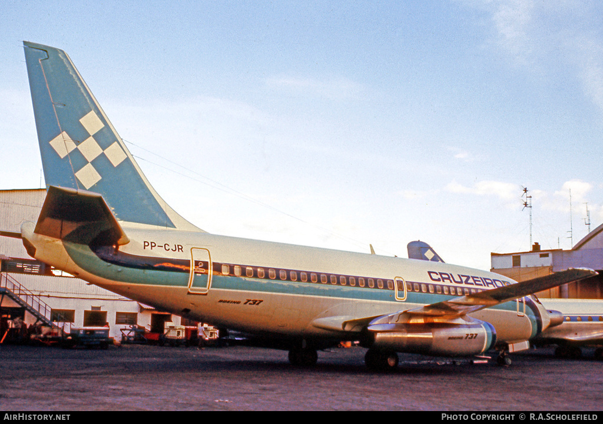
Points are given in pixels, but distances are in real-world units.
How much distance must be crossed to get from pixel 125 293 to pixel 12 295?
24.6 meters

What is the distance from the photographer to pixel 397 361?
1650cm

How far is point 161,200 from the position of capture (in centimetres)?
1457

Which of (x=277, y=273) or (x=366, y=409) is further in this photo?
(x=277, y=273)

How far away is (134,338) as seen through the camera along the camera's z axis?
36.1 metres

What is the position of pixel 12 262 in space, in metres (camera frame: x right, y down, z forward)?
(-18.55, 3.25, 35.16)

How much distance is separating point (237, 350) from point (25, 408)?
22.6m

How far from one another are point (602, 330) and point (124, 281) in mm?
24129

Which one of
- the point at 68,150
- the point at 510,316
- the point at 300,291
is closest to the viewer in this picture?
the point at 68,150

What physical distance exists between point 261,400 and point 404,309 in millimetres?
9071

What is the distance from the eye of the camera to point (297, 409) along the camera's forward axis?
837 centimetres

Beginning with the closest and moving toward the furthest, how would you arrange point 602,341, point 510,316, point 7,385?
point 7,385 < point 510,316 < point 602,341

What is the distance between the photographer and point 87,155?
13.1m

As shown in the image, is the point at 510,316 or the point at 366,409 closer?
the point at 366,409

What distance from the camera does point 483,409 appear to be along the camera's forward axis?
29.1 ft

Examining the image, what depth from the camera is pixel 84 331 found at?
2780 cm

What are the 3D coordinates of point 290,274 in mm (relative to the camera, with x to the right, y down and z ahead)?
(-300, 1719, 15109)

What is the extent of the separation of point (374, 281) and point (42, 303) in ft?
88.6

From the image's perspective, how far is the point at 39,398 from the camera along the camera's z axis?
8.66 meters

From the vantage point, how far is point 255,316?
14508 millimetres

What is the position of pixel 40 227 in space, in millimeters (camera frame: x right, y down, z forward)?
(-5489, 335, 11555)

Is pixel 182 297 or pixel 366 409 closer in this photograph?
pixel 366 409

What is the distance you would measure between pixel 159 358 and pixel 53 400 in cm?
1232
